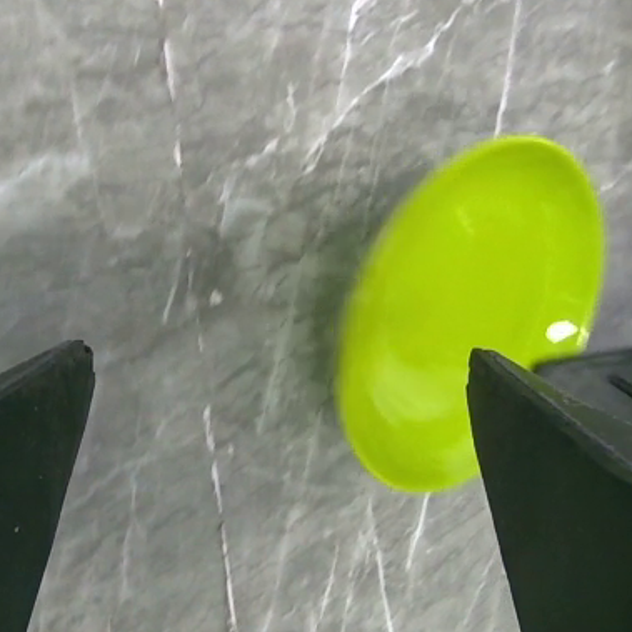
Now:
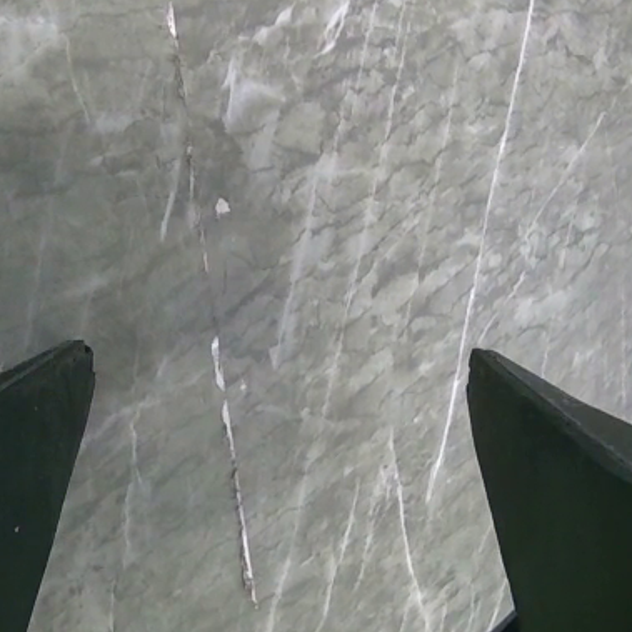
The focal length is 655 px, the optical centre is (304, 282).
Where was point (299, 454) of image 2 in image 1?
[281, 513]
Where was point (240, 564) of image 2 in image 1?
[225, 610]
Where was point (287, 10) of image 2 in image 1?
[273, 142]
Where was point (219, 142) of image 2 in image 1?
[214, 246]
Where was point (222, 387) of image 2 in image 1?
[212, 449]
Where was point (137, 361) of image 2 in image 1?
[139, 422]
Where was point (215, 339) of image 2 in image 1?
[207, 407]
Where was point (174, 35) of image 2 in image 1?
[179, 164]
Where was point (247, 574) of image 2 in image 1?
[231, 621]
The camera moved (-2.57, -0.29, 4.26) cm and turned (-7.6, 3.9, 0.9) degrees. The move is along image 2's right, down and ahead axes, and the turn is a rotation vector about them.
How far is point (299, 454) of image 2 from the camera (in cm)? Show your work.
Match in image 1: (281, 513)
Lens distortion: small
Corrected for the turn = (281, 513) rotated by (7.6, -3.9, -0.9) degrees = (241, 421)
Disparity in x = 241 - 299 = -58 px
Pixels from centre = 241 - 304 = -63 px
Depth = (focal length · move right - pixels from centre · move ahead) / disparity = (655 · (-2.57) - (-63) · 4.26) / (-58) = (-1683.35 - (-268.38)) / (-58) = -1414.97 / (-58) = 24.4 cm
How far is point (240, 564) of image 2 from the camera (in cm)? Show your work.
Match in image 1: (225, 610)
Lens distortion: small
Corrected for the turn = (225, 610) rotated by (7.6, -3.9, -0.9) degrees = (189, 512)
Disparity in y = 512 - 564 = -52 px
Pixels from centre = 512 - 282 = 230 px
Depth = (focal length · move down - pixels from centre · move ahead) / disparity = (655 · (-0.29) - 230 · 4.26) / (-52) = (-189.95 - 979.8) / (-52) = -1169.75 / (-52) = 22.5 cm
